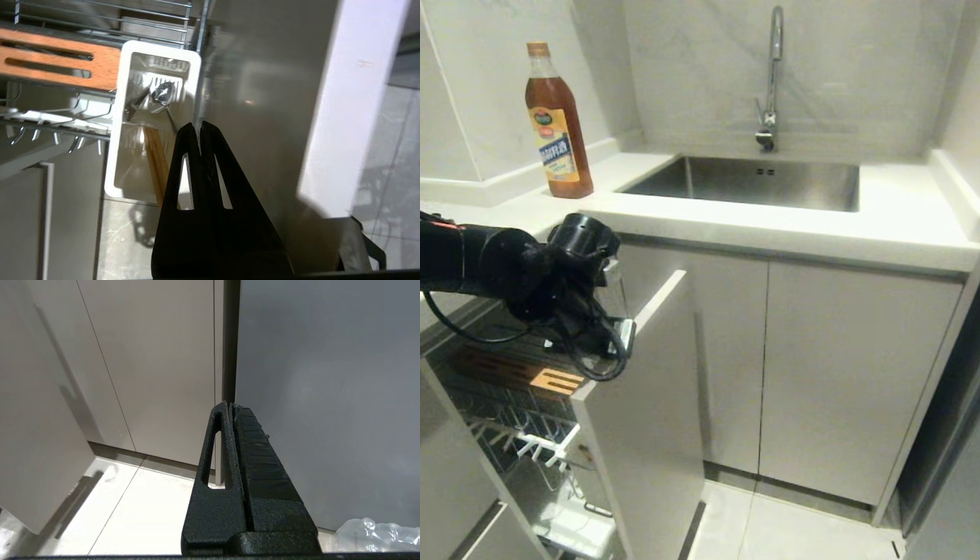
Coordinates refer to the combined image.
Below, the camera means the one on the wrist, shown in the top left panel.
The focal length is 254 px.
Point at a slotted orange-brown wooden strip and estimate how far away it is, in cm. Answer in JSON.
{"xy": [29, 60], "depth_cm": 28.4}
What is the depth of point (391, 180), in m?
0.847
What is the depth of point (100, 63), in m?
0.291
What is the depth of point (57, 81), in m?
0.292
